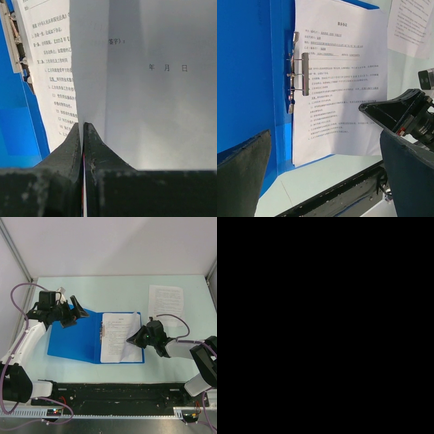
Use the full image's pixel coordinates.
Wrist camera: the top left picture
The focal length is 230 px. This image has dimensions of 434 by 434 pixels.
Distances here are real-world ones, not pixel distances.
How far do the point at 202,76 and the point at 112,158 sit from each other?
0.212ft

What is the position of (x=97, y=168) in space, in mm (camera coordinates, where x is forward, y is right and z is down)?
(79, -4, 20)

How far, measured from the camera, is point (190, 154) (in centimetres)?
14.1

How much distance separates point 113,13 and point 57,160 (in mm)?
103

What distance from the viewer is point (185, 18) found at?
117 mm

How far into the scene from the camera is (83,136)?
0.120 m

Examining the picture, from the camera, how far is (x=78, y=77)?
14.0 cm

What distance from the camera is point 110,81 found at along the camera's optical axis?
0.553ft

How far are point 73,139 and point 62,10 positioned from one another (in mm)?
118

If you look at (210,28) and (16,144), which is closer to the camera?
(210,28)

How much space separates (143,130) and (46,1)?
134 millimetres

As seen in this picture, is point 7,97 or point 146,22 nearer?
point 146,22

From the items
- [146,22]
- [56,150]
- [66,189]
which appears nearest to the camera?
[66,189]

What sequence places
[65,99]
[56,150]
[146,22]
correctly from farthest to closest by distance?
[65,99] → [146,22] → [56,150]

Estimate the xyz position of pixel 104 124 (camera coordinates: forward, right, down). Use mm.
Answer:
(186, -4, 12)

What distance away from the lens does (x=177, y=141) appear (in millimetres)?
144

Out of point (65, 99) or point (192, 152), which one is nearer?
point (192, 152)

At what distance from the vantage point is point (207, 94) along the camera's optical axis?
4.78 inches

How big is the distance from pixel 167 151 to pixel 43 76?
0.149 meters

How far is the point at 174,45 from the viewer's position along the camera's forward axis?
125 millimetres

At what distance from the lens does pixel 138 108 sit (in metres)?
0.158

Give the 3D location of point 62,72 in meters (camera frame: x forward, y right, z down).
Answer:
(0.210, -0.043, -0.033)

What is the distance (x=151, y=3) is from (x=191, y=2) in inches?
0.89
